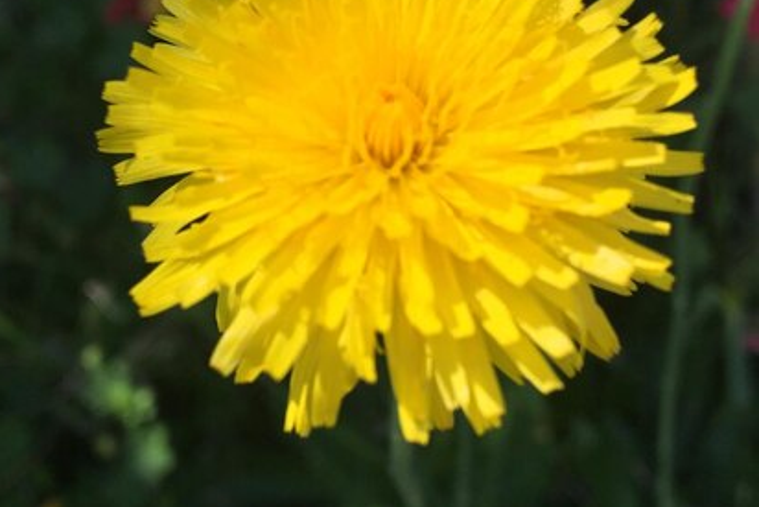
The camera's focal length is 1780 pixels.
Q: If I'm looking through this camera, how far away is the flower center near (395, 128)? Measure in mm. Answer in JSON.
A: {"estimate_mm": 127}
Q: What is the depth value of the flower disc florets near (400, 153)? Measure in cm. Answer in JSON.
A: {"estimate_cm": 12.7}
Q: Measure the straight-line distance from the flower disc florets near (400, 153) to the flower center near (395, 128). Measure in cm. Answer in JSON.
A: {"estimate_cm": 0.2}
